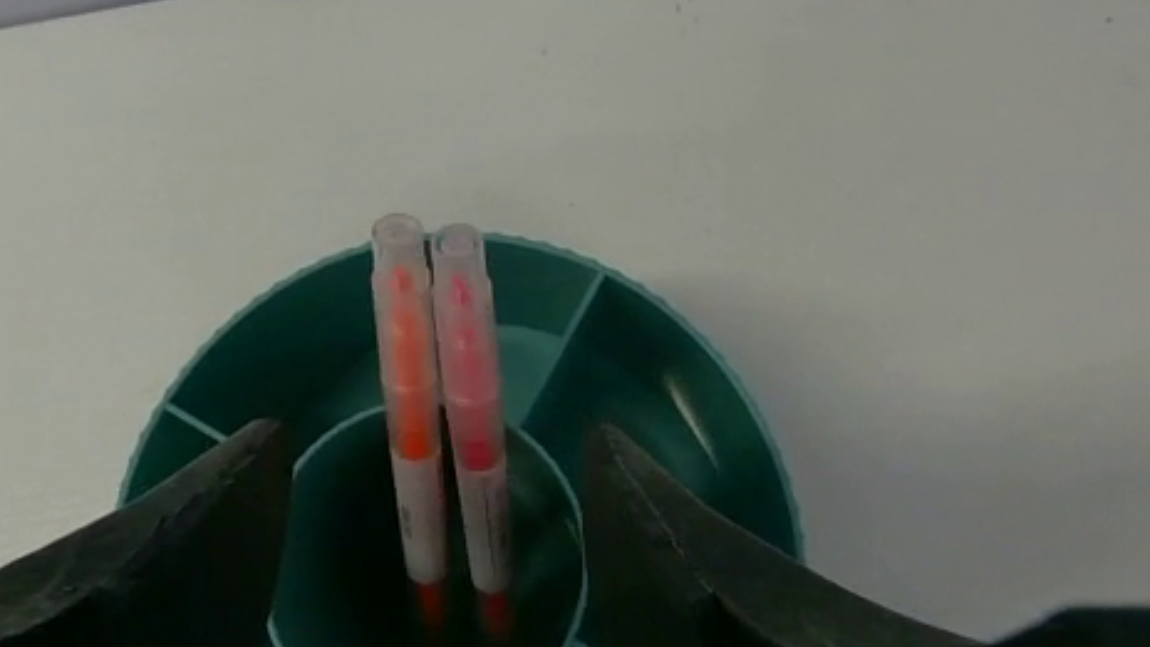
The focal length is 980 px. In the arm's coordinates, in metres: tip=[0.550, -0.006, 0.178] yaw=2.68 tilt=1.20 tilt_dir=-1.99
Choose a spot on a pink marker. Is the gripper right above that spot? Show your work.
Pink marker: pixel (464, 311)
Spot straight below the gripper: (454, 475)
Error right in the picture ~ 0.005 m
Error up in the picture ~ 0.021 m
Picture right, in the arm's axes = (cos(yaw), sin(yaw)) = (cos(2.68), sin(2.68)) = (-0.895, 0.445)
Picture up, in the arm's axes = (-sin(yaw), cos(yaw)) = (-0.445, -0.895)
Move = error right * picture right + error up * picture up = 0.005 * (-0.895, 0.445) + 0.021 * (-0.445, -0.895) = (-0.014, -0.017) m
Target = tip + move = (0.550, -0.006) + (-0.014, -0.017) = (0.536, -0.023) m
Distance to move = sqrt((-0.014)**2 + (-0.017)**2) = 0.022 m
Lined up (within 0.02 m)? 0.022 >= 0.02, so no
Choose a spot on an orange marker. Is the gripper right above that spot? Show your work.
Orange marker: pixel (405, 328)
Spot straight below the gripper: (454, 475)
Error right in the picture ~ -0.004 m
Error up in the picture ~ 0.019 m
Picture right, in the arm's axes = (cos(yaw), sin(yaw)) = (cos(2.68), sin(2.68)) = (-0.895, 0.445)
Picture up, in the arm's axes = (-sin(yaw), cos(yaw)) = (-0.445, -0.895)
Move = error right * picture right + error up * picture up = -0.004 * (-0.895, 0.445) + 0.019 * (-0.445, -0.895) = (-0.005, -0.019) m
Target = tip + move = (0.550, -0.006) + (-0.005, -0.019) = (0.545, -0.025) m
Distance to move = sqrt((-0.005)**2 + (-0.019)**2) = 0.01965 m
Lined up (within 0.02 m)? 0.01965 < 0.02, so yes
